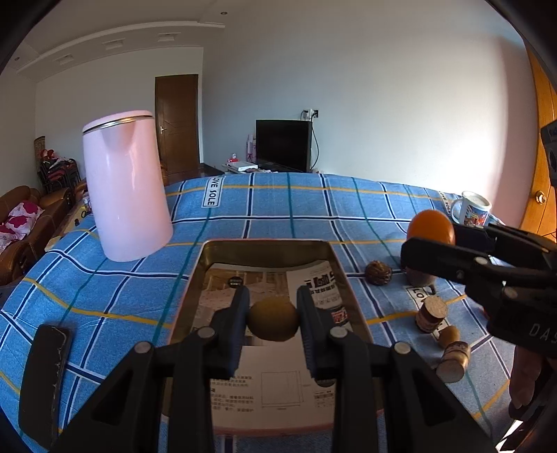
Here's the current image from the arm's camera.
Of the pair the point at (212,299) and the point at (335,124), the one farther out is the point at (335,124).
Of the pair the blue checked tablecloth at pixel (264,208) and the tin box at pixel (264,246), the one farther out is the blue checked tablecloth.
Of the pair the point at (241,265) and the point at (398,125), the one farther out is the point at (398,125).
Of the pair the point at (412,236) and the point at (406,138), the one farther out is the point at (406,138).
The image puts the point at (179,147) at a depth of 369.1 centimetres.
The distance of the blue checked tablecloth at pixel (264,208) from the tin box at pixel (264,246) is about 16.4 centimetres.
Going straight from the point at (406,138) to the point at (398,125) covers 10.2 centimetres.
The 3D distance between the point at (412,236) and the point at (335,124) comes to 164.8 centimetres.
